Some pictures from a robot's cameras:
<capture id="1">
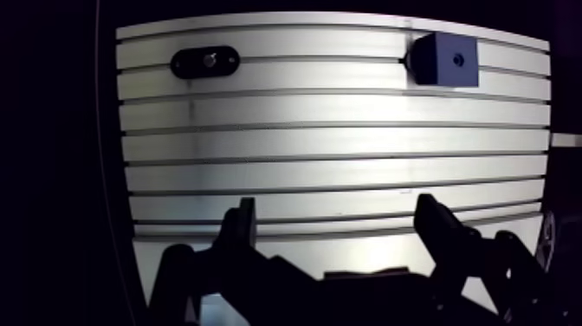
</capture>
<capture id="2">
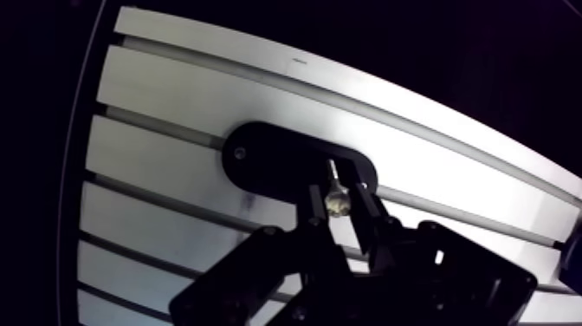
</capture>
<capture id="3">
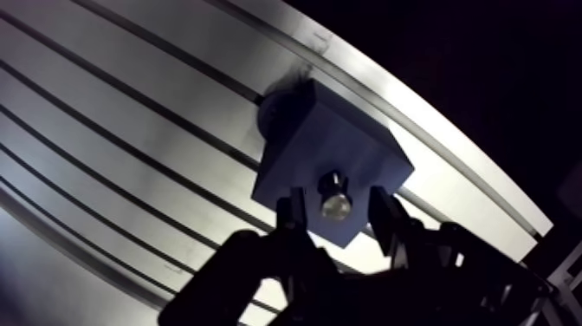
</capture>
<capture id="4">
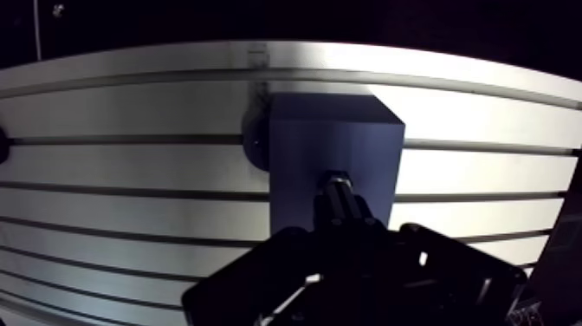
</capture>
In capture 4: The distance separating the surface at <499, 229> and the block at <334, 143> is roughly 24 centimeters.
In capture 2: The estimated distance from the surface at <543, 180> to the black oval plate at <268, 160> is 25 centimeters.
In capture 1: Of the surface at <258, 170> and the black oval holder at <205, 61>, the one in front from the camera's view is the black oval holder at <205, 61>.
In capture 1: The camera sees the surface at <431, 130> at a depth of 50 centimeters.
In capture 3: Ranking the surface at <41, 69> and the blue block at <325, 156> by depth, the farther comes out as the surface at <41, 69>.
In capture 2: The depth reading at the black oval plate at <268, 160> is 21 centimeters.
